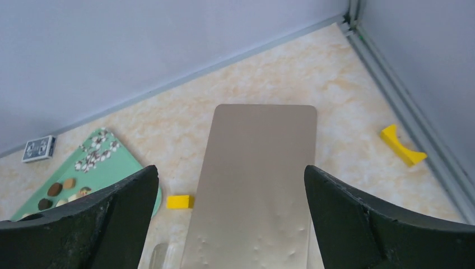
Input: How far is it, along the gripper's heading, from the fingertips to the yellow block @ (411,157)?
Output: 15.2 centimeters in the pointing direction.
Input: How far is the yellow block @ (411,157) displaced sideways from the gripper fingers?
Output: Around 29.6 centimeters to the right.
